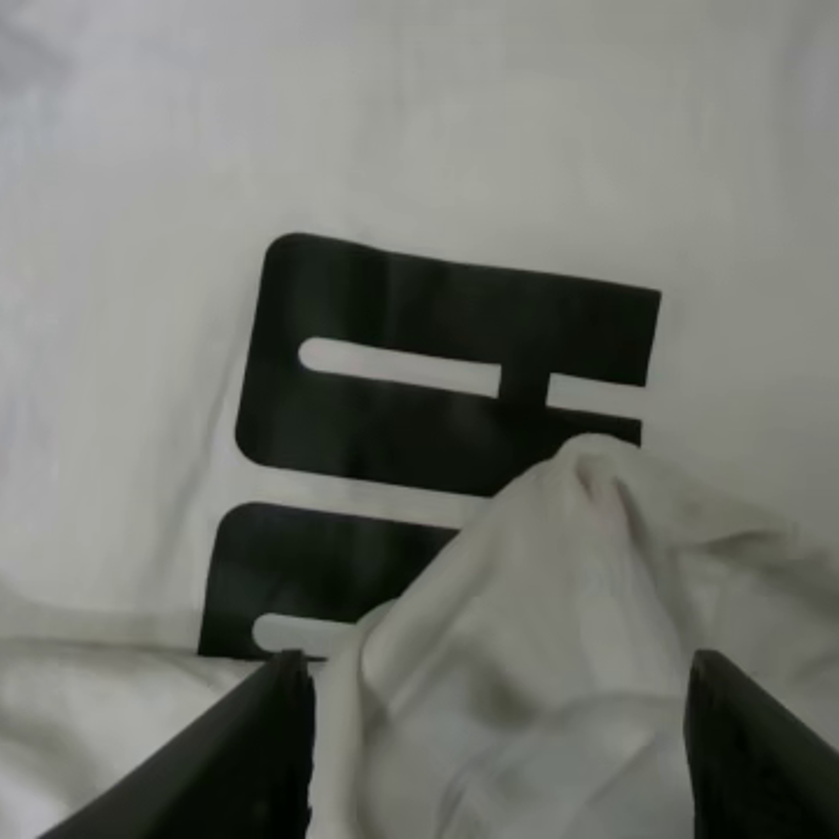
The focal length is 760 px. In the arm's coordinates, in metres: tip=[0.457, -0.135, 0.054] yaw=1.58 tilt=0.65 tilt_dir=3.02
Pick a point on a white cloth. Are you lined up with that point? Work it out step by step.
White cloth: at (502, 686)
Going straight down, the gripper lands at: (475, 645)
Error right in the image ≈ 0.006 m
Error up in the image ≈ -0.007 m
Image right, in the arm's axes = (cos(yaw), sin(yaw)) = (cos(1.58), sin(1.58)) = (-0.009, 1.000)
Image up, in the arm's axes = (-sin(yaw), cos(yaw)) = (-1.000, -0.009)
Move = error right × image right + error up × image up = 0.006 × (-0.009, 1.000) + (-0.007) × (-1.000, -0.009) = (0.007, 0.006) m
Goal = tip + move = (0.457, -0.135) + (0.007, 0.006) = (0.464, -0.129) m
Distance to move = √(0.007² + 0.006²) = 0.009 m
Lined up (within 0.02 m)? 0.009 < 0.02, so yes
